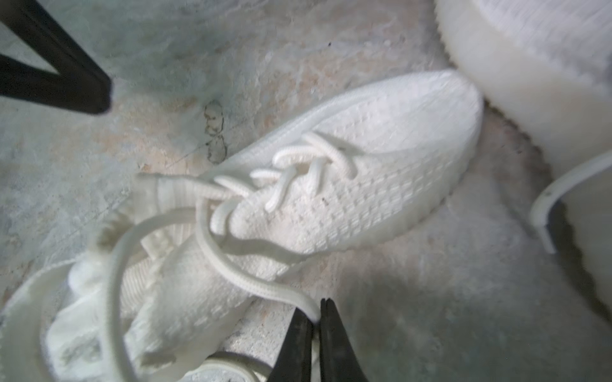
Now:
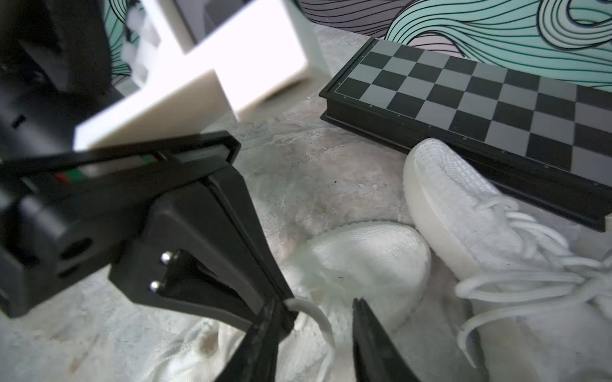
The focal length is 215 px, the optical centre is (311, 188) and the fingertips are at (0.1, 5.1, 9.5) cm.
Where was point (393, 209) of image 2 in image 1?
[415, 68]
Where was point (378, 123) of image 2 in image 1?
out of view
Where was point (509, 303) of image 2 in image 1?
out of view
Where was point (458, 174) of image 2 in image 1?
out of view
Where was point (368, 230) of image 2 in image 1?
[382, 84]
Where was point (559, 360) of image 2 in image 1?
out of view
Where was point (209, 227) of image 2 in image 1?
out of view
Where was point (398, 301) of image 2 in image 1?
[432, 171]
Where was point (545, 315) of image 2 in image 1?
out of view
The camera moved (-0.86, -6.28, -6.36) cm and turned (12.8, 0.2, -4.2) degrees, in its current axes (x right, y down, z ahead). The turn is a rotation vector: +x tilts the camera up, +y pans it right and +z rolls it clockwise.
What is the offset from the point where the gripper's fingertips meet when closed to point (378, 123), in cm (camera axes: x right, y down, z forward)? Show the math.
Match in image 1: out of view, so can't triangulate
Depth by eye ≈ 26.6 cm
Right of the camera ≈ 8.4 cm
Down from the camera ≈ -7.6 cm
Offset = (right, down, depth) - fingertips = (8.4, -7.6, 26.6) - (0.1, 5.1, 9.5) = (8.3, -12.7, 17.1) cm
Would closing now pinch that exact spot? no
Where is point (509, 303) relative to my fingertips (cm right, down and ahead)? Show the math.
Match in image 1: out of view, so can't triangulate
Depth by eye ≈ 12.7 cm
Right of the camera ≈ 11.7 cm
Down from the camera ≈ 6.4 cm
Offset = (right, down, depth) - fingertips = (11.7, 6.4, 12.7) - (0.1, 5.1, 9.5) = (11.6, 1.3, 3.2) cm
Would closing now pinch that exact spot? no
